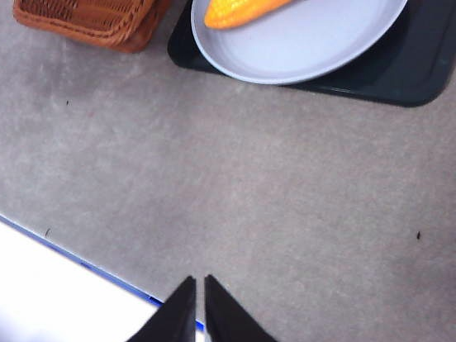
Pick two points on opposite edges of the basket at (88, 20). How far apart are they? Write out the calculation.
Actual span ≈ 14.4 cm
Opposite edges: (27, 26), (156, 26)
Span in pixels = 156 - 27 = 129 px
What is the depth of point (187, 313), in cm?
9.4
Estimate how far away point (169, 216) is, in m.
0.35
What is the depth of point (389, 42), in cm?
31.8
